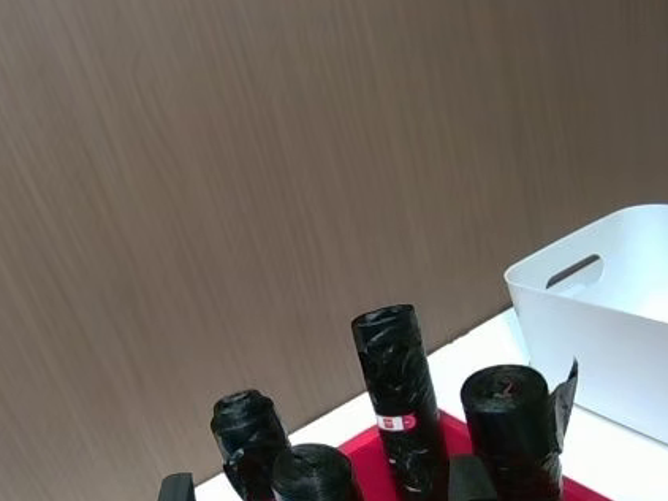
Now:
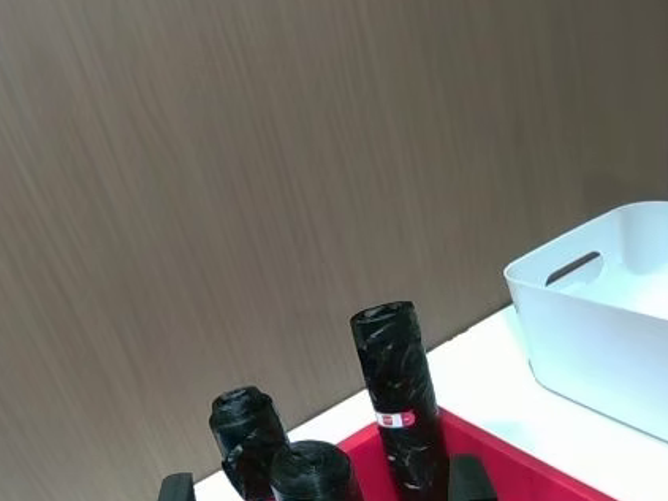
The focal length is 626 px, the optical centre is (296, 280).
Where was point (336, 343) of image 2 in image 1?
[337, 346]
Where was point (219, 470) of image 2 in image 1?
[220, 472]
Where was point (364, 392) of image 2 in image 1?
[366, 395]
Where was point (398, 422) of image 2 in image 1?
[398, 425]
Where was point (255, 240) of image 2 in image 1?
[256, 242]
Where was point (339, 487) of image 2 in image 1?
[340, 490]
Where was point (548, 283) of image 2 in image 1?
[548, 285]
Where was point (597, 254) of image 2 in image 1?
[597, 257]
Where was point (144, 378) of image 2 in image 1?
[145, 380]
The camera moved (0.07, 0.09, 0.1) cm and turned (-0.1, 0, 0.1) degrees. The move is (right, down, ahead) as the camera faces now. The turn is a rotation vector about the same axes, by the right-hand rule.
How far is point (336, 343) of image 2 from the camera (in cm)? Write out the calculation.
Same point in image 1: (337, 346)
Lens distortion: small
With the camera's turn undone = (337, 346) rotated by (0.1, 0, -0.1) degrees = (337, 345)
Disparity in y = 345 - 343 = 2 px, too small to triangulate
Estimated depth: about 64.6 cm
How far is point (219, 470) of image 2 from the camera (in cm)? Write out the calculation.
Same point in image 1: (220, 472)
Lens distortion: small
With the camera's turn undone = (220, 472) rotated by (0.1, 0, -0.1) degrees = (220, 471)
Disparity in x = 220 - 219 = 1 px, too small to triangulate
Estimated depth: about 61.1 cm
